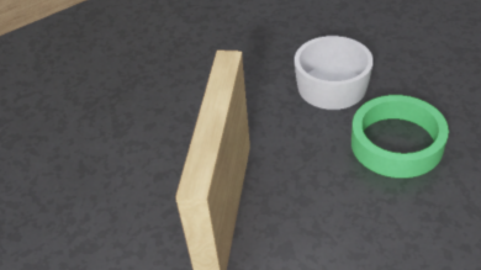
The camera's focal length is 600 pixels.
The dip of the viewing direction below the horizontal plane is 44°.
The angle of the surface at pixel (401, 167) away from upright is 1°.
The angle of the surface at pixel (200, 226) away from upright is 0°.
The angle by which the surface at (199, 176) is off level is 0°.
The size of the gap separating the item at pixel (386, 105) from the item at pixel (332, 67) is 2.2 centimeters.
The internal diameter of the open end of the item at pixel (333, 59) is 7.4 centimeters.
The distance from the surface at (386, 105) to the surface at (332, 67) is 10.1 centimeters.
